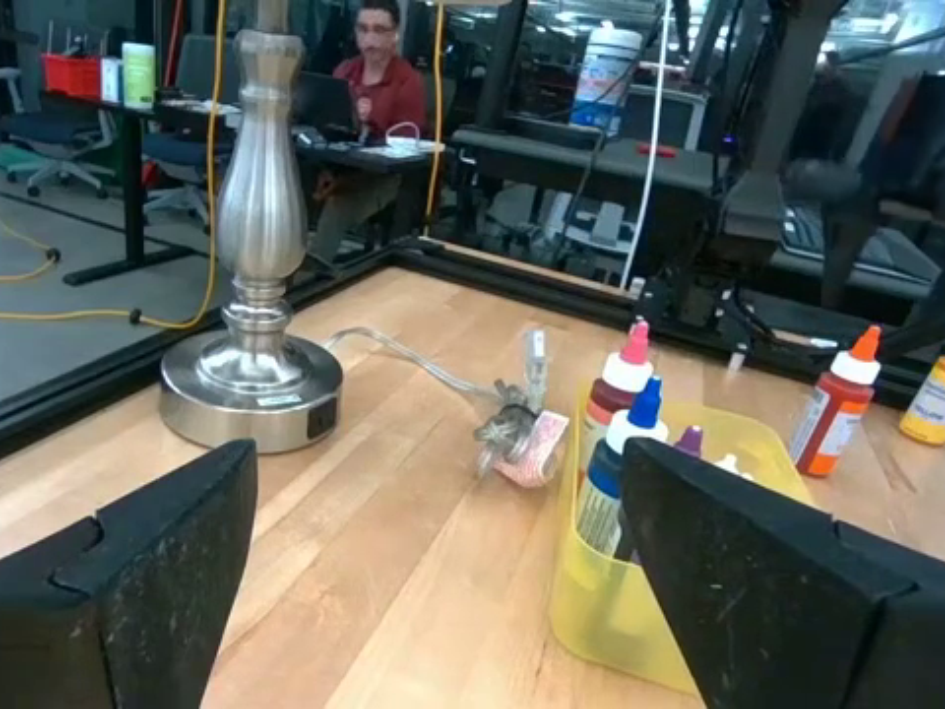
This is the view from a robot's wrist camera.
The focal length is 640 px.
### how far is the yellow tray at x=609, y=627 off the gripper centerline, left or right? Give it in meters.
right: 0.09 meters

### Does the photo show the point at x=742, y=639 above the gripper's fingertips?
no

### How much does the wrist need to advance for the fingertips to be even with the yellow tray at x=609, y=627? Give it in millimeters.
about 122 millimeters

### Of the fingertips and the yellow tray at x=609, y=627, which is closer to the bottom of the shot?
the yellow tray at x=609, y=627

